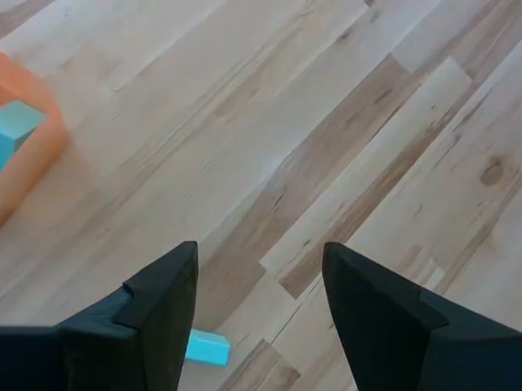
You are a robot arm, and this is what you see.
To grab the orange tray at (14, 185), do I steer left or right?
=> Left
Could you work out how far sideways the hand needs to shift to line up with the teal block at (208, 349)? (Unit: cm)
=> Left 2.8 cm
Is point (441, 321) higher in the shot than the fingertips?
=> No
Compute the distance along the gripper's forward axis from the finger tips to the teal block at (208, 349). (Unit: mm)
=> 97 mm
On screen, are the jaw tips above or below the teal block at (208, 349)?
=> Above
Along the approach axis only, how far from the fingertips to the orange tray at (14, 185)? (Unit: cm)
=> 12.7 cm
